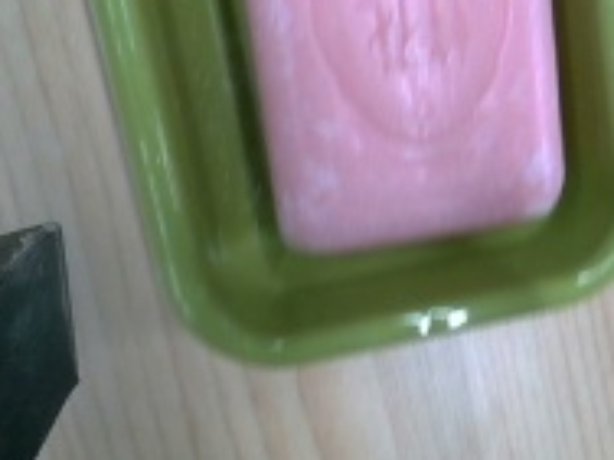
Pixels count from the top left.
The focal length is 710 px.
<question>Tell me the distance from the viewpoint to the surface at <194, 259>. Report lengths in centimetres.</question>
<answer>approx. 12.3 centimeters</answer>
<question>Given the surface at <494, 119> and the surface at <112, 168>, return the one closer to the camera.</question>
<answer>the surface at <494, 119></answer>
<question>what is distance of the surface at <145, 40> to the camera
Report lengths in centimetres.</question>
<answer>approx. 11.9 centimeters</answer>
